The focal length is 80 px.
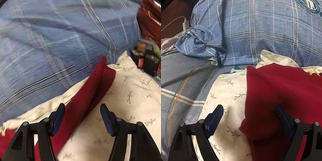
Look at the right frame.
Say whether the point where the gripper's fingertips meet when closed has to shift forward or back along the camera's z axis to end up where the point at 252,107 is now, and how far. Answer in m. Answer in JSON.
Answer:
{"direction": "back", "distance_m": 0.022}

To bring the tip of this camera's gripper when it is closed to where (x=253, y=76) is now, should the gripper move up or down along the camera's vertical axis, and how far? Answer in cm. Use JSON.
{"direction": "up", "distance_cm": 4.9}

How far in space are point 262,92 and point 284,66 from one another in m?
0.104

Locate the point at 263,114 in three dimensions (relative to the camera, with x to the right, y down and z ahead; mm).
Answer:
(29, 47, 95)

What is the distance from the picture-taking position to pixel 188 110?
0.156 metres

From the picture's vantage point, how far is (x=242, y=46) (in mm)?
246

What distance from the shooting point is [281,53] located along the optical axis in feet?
0.714

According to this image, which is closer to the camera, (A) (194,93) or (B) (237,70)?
(A) (194,93)

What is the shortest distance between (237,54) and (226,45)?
58 mm

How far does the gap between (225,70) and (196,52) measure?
124mm

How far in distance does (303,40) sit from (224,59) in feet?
0.986

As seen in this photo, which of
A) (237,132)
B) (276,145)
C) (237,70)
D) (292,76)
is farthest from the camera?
(237,70)

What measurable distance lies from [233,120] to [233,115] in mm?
11

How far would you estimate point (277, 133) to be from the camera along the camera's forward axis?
0.074 metres

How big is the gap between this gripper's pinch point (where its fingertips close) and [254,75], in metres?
0.055

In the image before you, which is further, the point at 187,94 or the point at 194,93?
the point at 194,93

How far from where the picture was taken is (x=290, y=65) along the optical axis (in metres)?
0.209

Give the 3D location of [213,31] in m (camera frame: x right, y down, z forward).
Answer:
(-0.108, -0.177, 0.226)

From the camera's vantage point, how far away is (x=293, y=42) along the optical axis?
0.183 metres

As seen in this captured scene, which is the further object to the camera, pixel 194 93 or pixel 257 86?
pixel 194 93

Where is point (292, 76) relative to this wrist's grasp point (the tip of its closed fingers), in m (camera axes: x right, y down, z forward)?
(0.100, -0.052, 0.012)

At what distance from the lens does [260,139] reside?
77 millimetres

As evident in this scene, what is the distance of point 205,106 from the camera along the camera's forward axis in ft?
0.533

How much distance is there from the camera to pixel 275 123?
83mm

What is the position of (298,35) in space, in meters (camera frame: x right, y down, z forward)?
(0.181, -0.153, 0.167)

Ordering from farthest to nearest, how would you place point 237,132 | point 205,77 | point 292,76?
point 205,77, point 292,76, point 237,132

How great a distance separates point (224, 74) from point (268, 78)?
0.155 meters
